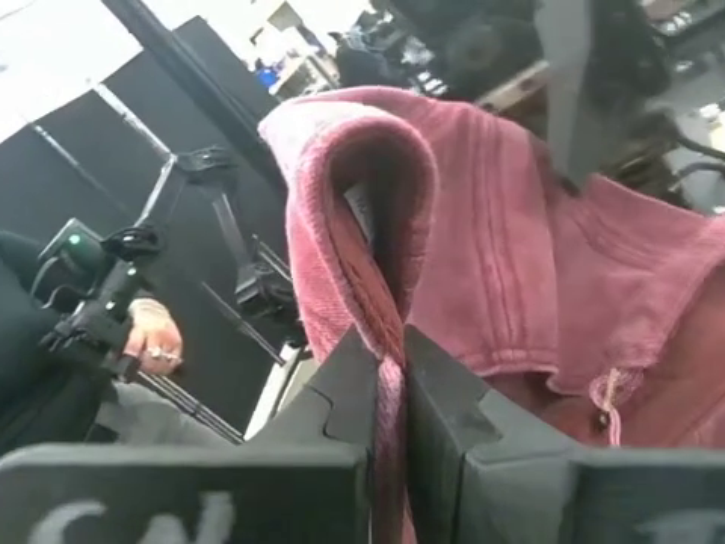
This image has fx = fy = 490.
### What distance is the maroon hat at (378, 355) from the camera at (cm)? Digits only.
8.8

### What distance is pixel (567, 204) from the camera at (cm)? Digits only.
18.6

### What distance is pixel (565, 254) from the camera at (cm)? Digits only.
18.3

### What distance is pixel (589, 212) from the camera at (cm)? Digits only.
18.6

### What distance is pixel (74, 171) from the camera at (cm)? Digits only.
219.4

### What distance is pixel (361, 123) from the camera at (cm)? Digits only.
9.5

